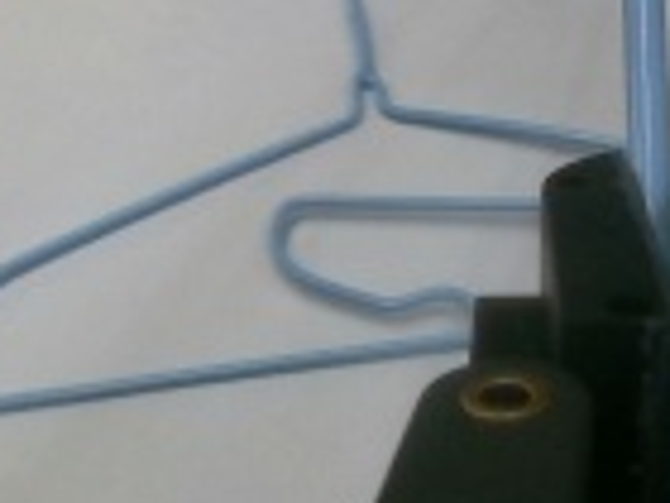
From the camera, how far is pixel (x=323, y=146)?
37 centimetres

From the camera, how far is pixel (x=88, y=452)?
32 centimetres

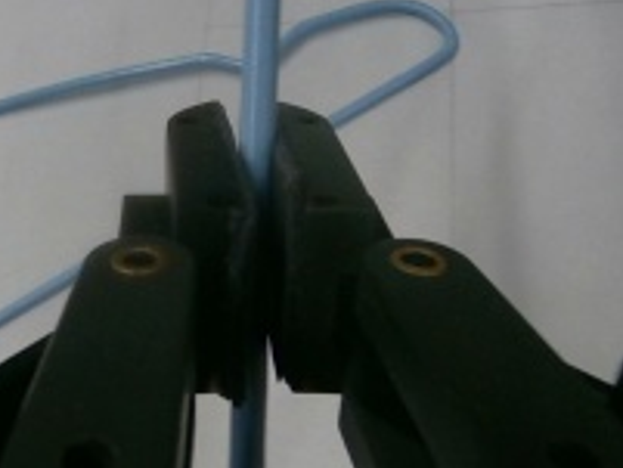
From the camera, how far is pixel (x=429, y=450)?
7 centimetres

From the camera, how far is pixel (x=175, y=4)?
27 centimetres

